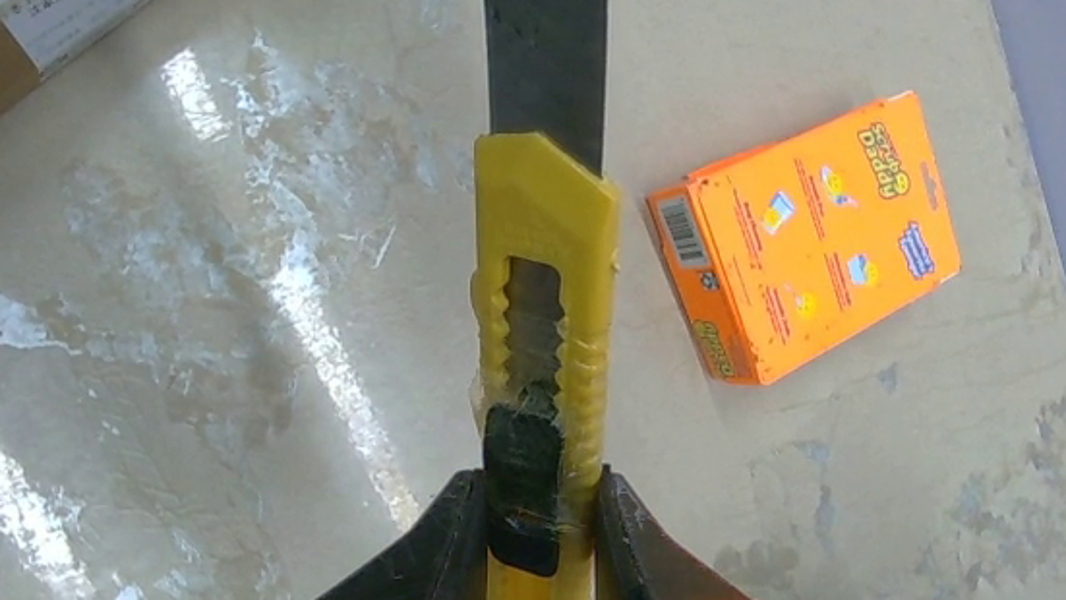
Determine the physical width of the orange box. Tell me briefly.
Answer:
The breadth of the orange box is about 10.2 centimeters.
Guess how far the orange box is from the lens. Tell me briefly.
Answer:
The orange box sits 36.9 centimeters from the camera.
